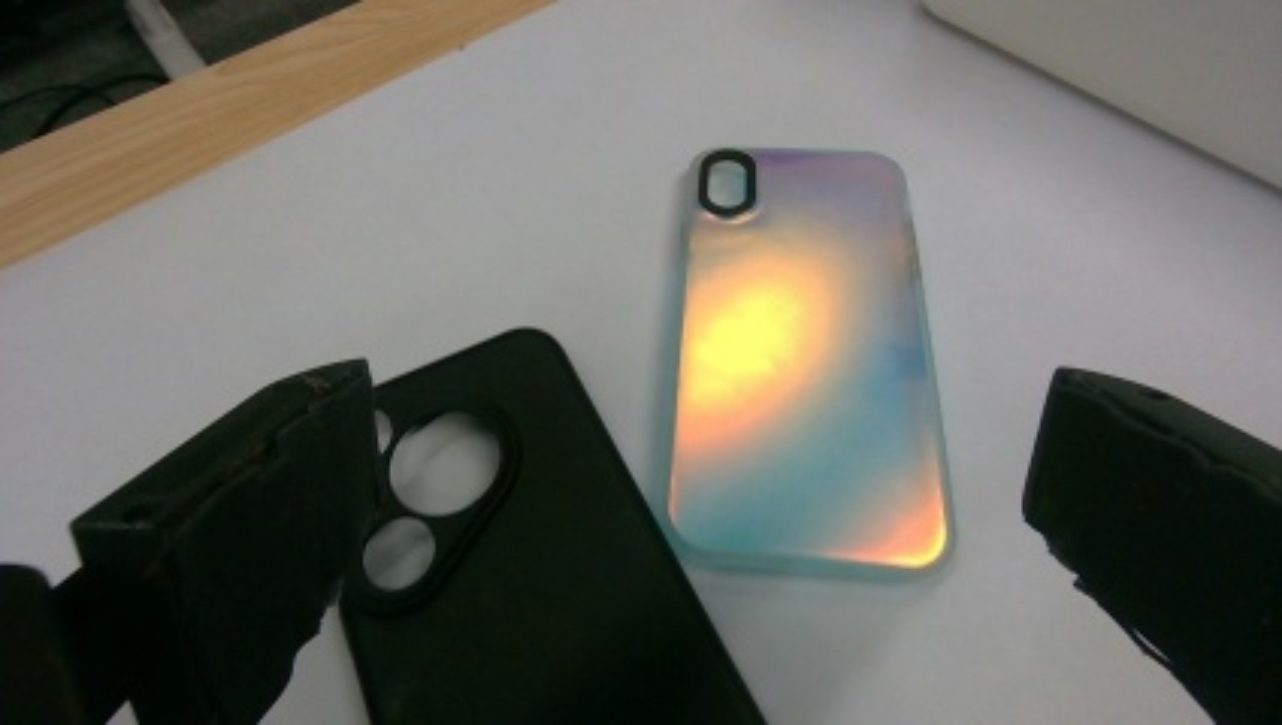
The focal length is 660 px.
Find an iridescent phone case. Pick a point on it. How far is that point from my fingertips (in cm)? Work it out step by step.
Where the fingertips would meet: pixel (701, 401), depth ≈ 11.2 cm
Iridescent phone case: pixel (811, 409), depth ≈ 18.8 cm
Ahead = object depth − fingertip depth = 18.8 − 11.2 = 7.6 cm
Right of the fingertips ≈ 3.9 cm
Down from the fingertips ≈ 0.7 cm
Total distance = √(ahead² + right² + down²) = √(7.6² + 3.9² + 0.7²) = 8.6 cm
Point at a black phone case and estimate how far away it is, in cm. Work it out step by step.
Location: (545, 575)
Opposite edges: (357, 670), (649, 512)
Size in the image = √((649 − 357)² + (670 − 512)²) = 332 px
Actual size ≈ 7.5 cm
Depth = focal length × actual size / size in the image = 660 × 7.5 / 332 = 14.9 cm
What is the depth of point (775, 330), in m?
0.202
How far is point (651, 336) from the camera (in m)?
0.201
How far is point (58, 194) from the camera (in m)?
0.256
